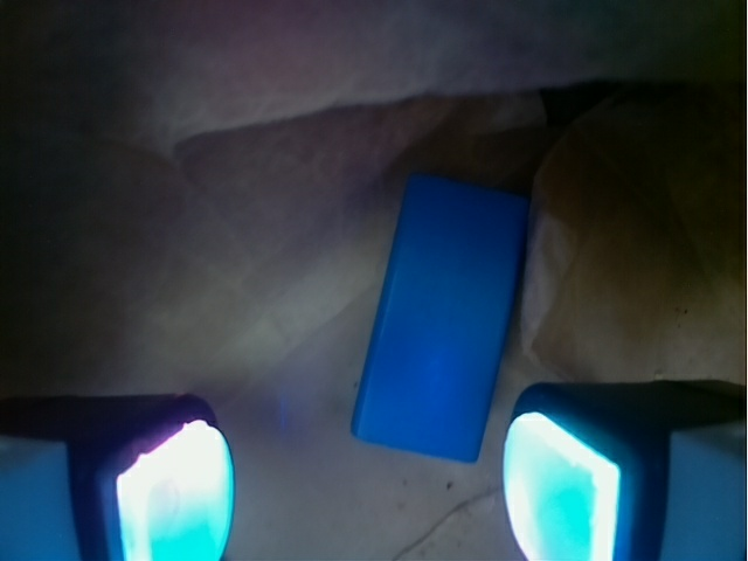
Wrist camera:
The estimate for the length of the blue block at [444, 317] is 6 centimetres.
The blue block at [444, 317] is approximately 3 centimetres in width.
